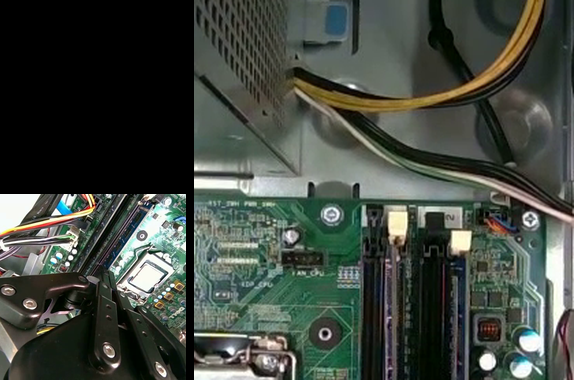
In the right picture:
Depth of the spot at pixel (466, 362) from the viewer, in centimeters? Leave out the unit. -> 17.1
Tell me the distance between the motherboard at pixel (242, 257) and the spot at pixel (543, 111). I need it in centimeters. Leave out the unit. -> 12.9
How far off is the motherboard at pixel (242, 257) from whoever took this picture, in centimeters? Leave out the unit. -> 19.7
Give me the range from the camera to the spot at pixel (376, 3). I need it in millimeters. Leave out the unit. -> 220
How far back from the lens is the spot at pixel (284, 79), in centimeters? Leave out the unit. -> 17.2
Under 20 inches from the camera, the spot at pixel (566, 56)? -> Yes.
